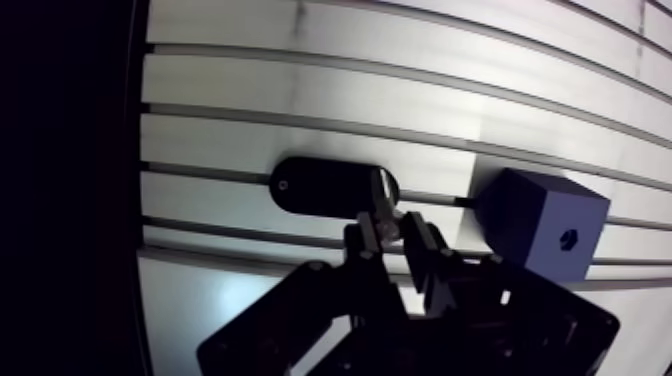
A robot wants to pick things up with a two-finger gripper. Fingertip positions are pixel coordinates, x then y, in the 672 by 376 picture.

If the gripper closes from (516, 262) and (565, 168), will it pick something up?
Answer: Yes

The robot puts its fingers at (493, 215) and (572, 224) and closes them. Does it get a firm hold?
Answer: No

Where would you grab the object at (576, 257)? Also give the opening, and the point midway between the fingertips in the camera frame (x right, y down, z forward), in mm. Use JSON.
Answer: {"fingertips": [[526, 270], [555, 170]], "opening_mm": 90, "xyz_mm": [184, 25, 283]}

